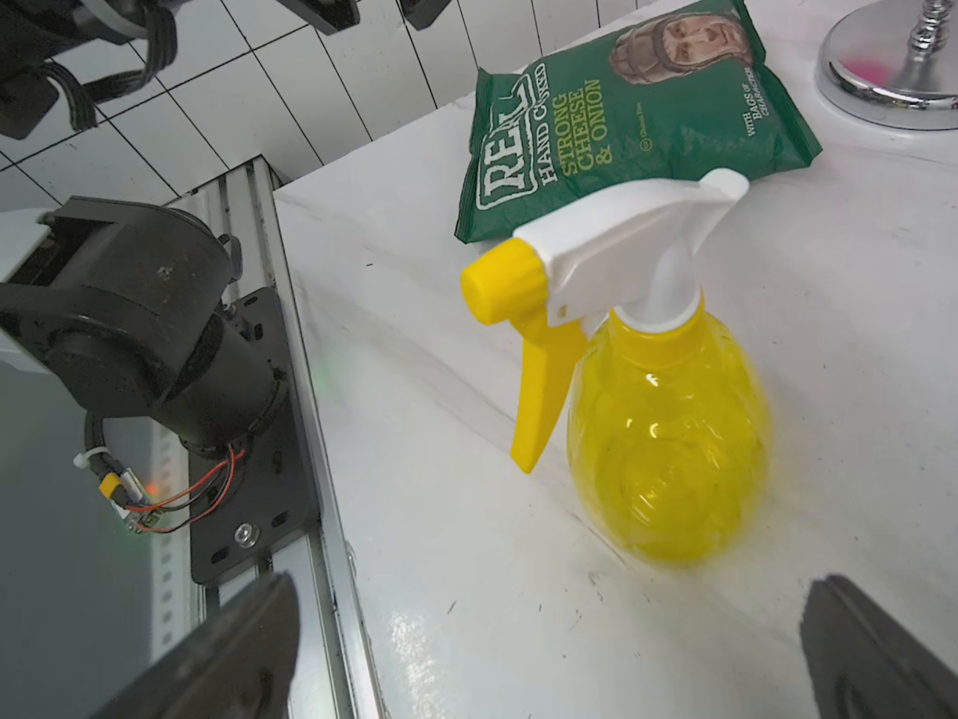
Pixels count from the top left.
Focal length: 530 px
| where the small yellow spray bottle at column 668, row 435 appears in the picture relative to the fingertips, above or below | above |
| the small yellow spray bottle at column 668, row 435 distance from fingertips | 10.0 centimeters |
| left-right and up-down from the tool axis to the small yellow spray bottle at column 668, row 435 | right 4.0 centimeters; down 3.5 centimeters |
